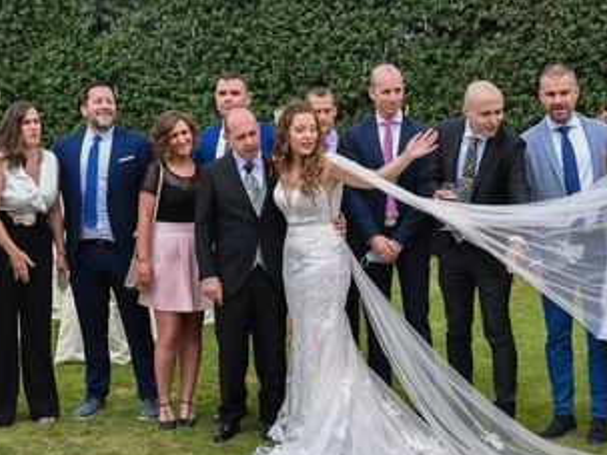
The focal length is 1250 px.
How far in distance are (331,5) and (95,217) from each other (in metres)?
8.65

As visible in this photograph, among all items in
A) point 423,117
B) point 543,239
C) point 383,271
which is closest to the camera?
point 543,239

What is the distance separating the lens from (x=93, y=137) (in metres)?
7.65

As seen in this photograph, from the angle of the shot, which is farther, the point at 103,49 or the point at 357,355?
the point at 103,49

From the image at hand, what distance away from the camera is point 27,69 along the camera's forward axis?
17876 millimetres

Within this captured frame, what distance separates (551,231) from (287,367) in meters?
2.09

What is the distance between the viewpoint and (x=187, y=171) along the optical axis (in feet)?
24.5

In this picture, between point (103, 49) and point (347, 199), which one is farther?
point (103, 49)

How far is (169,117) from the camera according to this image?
7479 mm

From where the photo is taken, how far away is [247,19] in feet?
52.9

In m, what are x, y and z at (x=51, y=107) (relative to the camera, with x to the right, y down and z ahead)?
(-3.54, -1.68, 17.74)

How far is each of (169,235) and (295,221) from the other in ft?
3.12

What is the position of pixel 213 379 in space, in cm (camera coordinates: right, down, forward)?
(-64, 109, 892)

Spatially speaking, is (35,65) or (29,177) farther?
(35,65)

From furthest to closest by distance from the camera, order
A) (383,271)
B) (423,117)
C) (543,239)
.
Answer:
(423,117) → (383,271) → (543,239)

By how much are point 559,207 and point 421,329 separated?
1.49 metres

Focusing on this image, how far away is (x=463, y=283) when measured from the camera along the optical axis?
7070 millimetres

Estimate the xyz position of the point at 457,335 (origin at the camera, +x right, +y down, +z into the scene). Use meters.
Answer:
(0.88, 0.62, 7.12)

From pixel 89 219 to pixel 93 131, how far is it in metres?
0.54

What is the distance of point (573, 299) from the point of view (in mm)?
6203

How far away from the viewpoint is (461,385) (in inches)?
247

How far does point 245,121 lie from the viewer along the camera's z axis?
278 inches

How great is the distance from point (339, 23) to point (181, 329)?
28.5 ft
